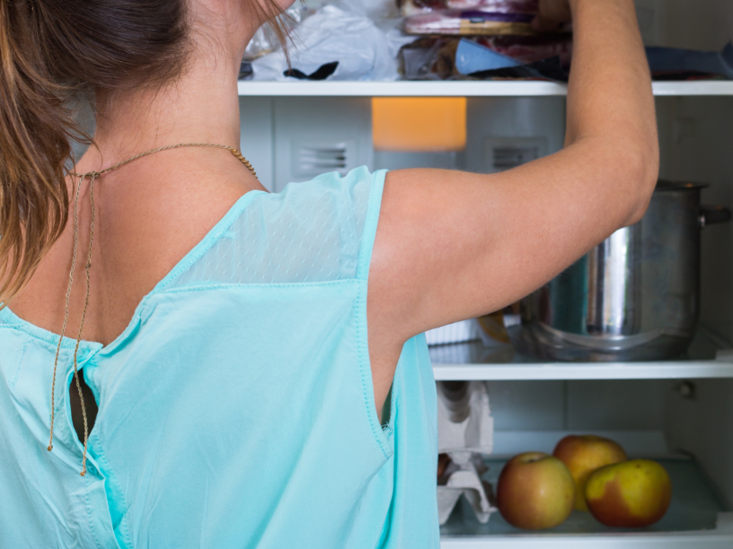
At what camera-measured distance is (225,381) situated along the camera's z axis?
74cm

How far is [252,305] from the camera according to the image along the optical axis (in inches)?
28.3

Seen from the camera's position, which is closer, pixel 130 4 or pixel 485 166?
pixel 130 4

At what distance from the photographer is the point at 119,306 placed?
2.54ft

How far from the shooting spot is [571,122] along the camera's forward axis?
934 mm

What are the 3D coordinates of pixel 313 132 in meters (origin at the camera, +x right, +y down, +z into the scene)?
(-0.08, -0.22, 1.58)

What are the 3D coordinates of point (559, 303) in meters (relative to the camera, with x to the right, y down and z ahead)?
(0.24, 0.04, 1.31)

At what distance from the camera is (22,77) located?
748 millimetres

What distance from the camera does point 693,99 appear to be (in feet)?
4.75

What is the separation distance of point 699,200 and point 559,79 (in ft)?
0.82

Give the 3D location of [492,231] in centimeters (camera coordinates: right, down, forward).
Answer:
(9, -3, 76)

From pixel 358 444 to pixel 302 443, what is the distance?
41 mm

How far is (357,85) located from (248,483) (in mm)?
569

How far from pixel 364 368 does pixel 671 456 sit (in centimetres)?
100

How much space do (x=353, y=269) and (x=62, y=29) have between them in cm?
26

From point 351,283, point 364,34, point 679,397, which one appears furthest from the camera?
point 679,397

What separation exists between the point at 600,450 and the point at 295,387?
80 centimetres

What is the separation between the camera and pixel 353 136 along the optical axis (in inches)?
62.2

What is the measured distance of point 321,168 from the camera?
160 centimetres

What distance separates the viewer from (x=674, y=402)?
160 centimetres

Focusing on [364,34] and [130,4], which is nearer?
[130,4]

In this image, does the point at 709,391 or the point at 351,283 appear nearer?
the point at 351,283

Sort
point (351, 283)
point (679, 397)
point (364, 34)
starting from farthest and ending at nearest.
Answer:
1. point (679, 397)
2. point (364, 34)
3. point (351, 283)
